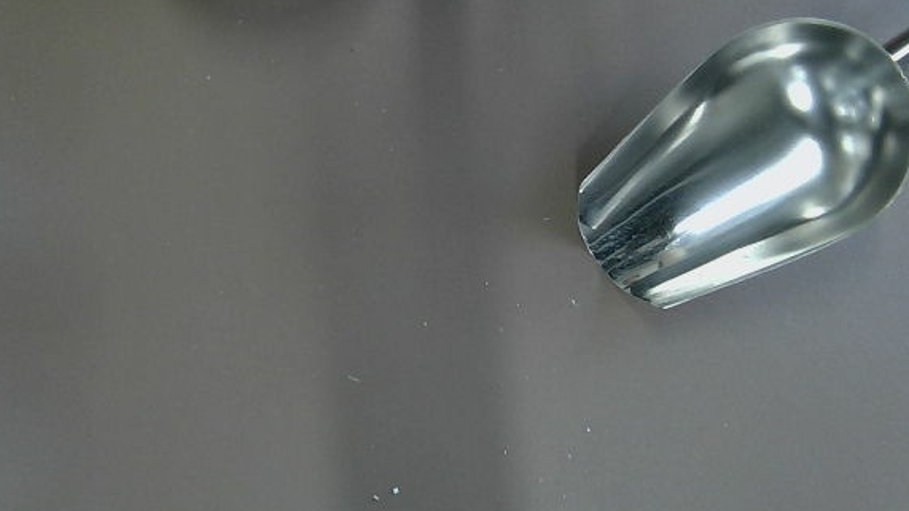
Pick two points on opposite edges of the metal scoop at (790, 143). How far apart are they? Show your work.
True size ≈ 10.0 cm
Opposite edges: (745, 34), (832, 242)
Size in the image = √((832 - 745)² + (242 - 34)²) = 225 px
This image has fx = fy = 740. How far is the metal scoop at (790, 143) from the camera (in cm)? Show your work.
Depth = focal length · true size / size in the image = 740 · 10.0 / 225 = 32.9 cm
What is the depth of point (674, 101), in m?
0.33
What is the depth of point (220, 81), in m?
0.39
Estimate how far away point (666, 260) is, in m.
0.34
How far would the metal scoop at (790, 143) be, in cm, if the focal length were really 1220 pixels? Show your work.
Depth = focal length · true size / size in the image = 1220 · 10.0 / 225 = 54.2 cm
